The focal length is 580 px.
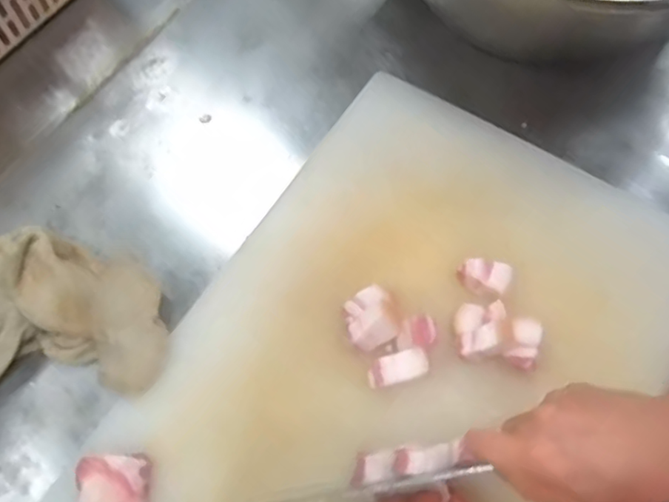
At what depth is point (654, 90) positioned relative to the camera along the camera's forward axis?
57.7 centimetres

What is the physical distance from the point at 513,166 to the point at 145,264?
343 mm

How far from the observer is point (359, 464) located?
42.7cm

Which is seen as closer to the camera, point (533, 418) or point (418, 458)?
point (533, 418)

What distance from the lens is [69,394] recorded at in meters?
0.488

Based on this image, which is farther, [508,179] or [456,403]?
[508,179]

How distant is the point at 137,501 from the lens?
424 millimetres

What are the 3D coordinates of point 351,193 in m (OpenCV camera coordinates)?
(0.015, -0.051, 0.523)

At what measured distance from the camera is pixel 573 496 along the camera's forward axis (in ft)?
1.050

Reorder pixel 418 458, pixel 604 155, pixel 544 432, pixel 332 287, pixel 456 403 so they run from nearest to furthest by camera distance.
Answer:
pixel 544 432 → pixel 418 458 → pixel 456 403 → pixel 332 287 → pixel 604 155

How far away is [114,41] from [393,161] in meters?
0.419

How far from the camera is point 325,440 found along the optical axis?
0.439m

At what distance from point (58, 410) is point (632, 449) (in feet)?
1.396

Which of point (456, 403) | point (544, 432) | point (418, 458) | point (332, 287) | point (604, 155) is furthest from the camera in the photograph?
point (604, 155)

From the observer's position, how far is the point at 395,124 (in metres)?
0.538

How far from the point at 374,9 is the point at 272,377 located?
0.411m

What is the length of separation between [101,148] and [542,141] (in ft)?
1.438

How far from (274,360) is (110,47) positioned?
1.596 feet

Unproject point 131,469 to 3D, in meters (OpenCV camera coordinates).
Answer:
(-0.150, 0.161, 0.429)

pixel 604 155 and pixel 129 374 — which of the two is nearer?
pixel 129 374

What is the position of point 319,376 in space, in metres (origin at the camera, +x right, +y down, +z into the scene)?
(-0.012, 0.099, 0.459)

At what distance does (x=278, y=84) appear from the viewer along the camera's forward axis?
0.600 meters

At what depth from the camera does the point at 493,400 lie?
43.9cm
